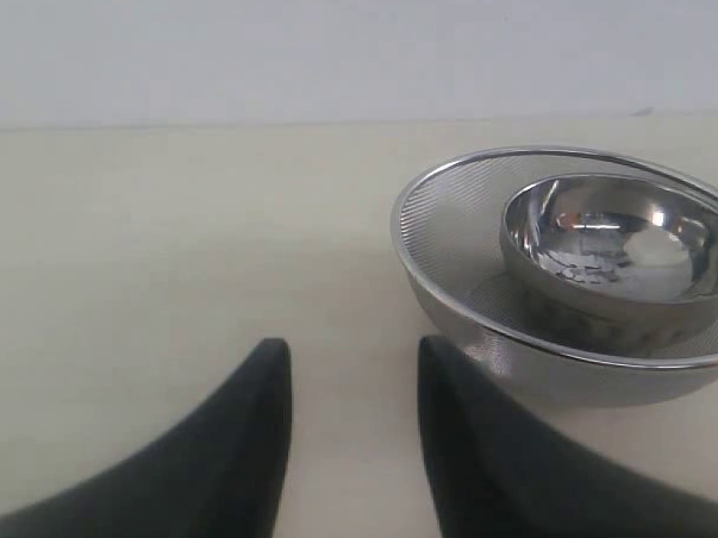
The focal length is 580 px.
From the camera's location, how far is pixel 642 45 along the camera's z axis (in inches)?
23.67

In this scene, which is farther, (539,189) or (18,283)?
(18,283)

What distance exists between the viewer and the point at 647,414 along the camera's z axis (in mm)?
303

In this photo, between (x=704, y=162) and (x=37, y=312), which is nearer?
(x=37, y=312)

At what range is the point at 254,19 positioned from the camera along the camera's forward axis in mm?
550

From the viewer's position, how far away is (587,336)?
8.93 inches

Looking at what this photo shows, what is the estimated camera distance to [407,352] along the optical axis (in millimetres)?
342

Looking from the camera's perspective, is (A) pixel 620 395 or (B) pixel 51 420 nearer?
(A) pixel 620 395

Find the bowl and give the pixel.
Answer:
[456, 258]

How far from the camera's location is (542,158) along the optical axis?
0.988 feet

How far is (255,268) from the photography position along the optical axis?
0.409 meters

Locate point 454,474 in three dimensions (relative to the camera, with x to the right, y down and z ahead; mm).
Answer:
(13, 29, 84)

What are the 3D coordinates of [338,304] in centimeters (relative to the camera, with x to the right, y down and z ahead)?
(-1.3, 2.3, 37.8)

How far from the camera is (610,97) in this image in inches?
24.98

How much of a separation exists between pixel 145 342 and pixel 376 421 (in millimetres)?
147

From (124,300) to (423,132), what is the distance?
1.152 feet

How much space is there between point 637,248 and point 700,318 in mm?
49

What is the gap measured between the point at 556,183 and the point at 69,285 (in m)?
0.312
